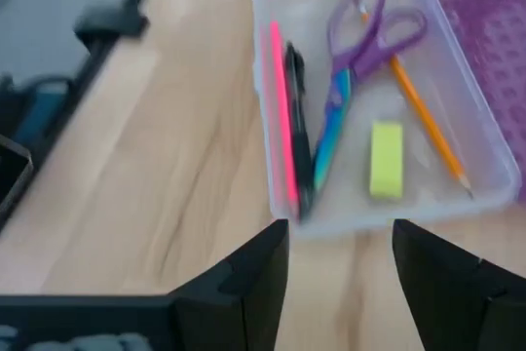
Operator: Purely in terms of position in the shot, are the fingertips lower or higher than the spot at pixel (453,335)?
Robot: higher
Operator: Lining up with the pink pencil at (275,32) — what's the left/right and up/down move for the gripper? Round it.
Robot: 2 in to the left, 3 in up
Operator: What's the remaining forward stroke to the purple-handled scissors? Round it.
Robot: ~6 in
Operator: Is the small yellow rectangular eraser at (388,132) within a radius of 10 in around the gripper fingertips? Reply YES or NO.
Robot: YES
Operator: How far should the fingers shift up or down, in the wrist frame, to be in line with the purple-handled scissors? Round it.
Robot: 2 in up
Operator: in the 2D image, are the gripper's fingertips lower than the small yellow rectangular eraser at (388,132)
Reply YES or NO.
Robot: YES
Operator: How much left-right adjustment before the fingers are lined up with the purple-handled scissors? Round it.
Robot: 1 in to the right
